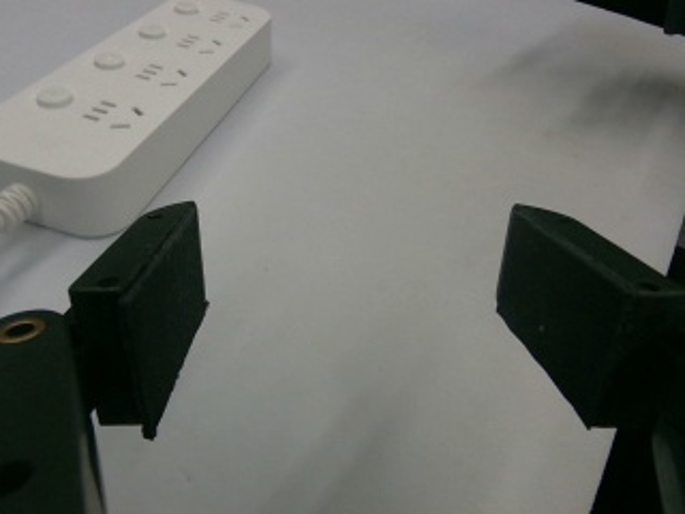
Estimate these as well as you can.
> depth of the point at [555, 76]
Use cm.
38 centimetres.
> Please give distance of the point at [555, 76] from the point at [46, 101]. Use cm.
36 centimetres.
> How far is the point at [367, 273] away from the point at [247, 106] in cm?
14 centimetres.
> Who's farther from the camera here, the point at [247, 106] or the point at [324, 264]?
The point at [247, 106].
